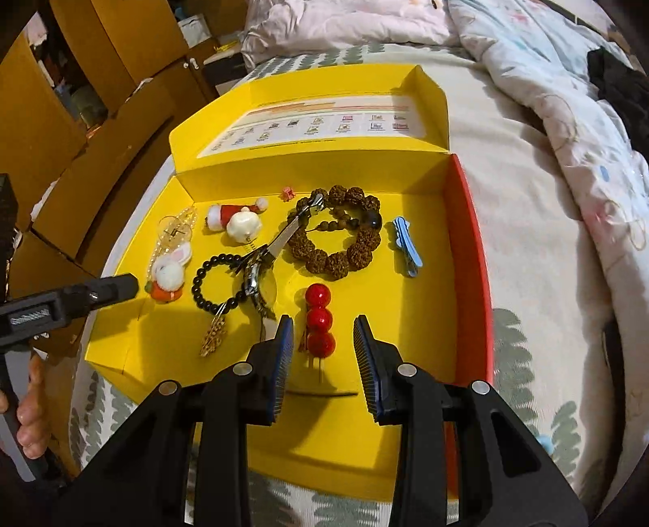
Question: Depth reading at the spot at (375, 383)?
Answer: The image puts the spot at (375, 383) at a depth of 0.07 m.

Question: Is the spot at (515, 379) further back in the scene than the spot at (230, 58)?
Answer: no

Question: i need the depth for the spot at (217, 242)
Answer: Seen from the camera, the spot at (217, 242) lies at a depth of 0.26 m.

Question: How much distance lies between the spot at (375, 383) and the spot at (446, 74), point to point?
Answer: In the real scene, the spot at (375, 383) and the spot at (446, 74) are separated by 0.60 m, point to point.

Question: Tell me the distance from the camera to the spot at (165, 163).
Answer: The distance from the camera to the spot at (165, 163) comes out to 0.42 m.

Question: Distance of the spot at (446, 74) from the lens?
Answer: The estimated depth of the spot at (446, 74) from the camera is 0.38 m.

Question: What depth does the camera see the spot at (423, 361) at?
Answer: From where the picture was taken, the spot at (423, 361) is about 0.15 m away.

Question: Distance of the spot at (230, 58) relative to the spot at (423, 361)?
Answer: The straight-line distance between the spot at (423, 361) and the spot at (230, 58) is 1.58 m.

